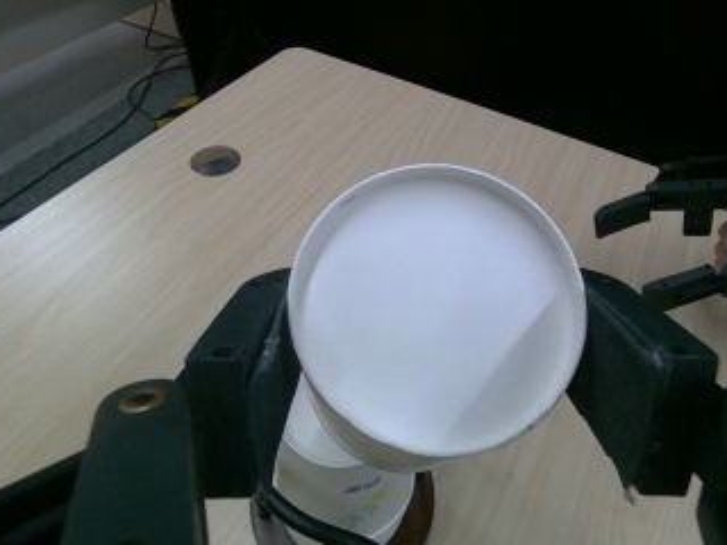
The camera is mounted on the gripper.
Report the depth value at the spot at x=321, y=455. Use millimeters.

178 mm, roughly.

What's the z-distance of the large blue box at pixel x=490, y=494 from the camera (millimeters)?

This image doesn't seem to have a large blue box in it.

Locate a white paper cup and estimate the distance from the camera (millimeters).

x=435, y=307, 85 mm

